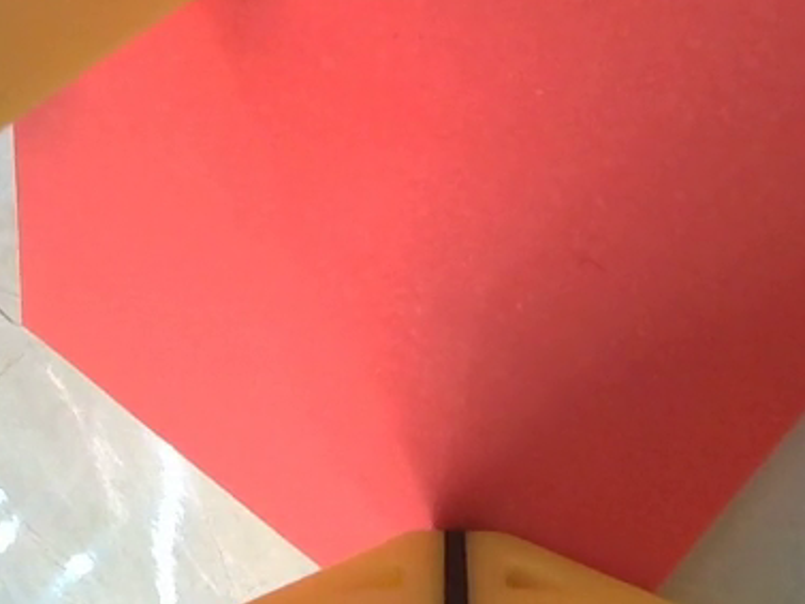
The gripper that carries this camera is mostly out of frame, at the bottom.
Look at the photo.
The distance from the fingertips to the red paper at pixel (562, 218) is 5 centimetres.
